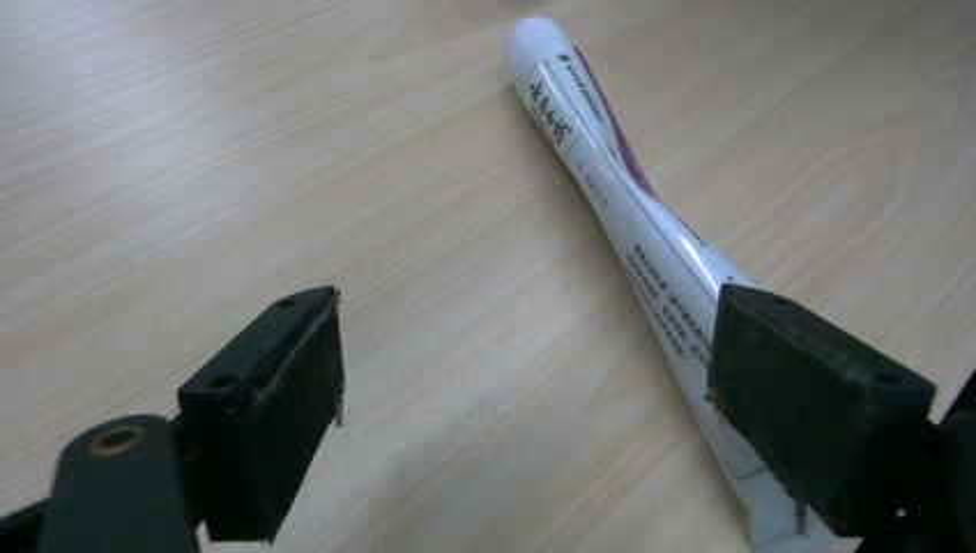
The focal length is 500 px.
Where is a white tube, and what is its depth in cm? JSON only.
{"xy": [680, 270], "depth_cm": 12.7}
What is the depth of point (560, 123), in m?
0.172
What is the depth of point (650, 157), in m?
0.199
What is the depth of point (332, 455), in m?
0.129
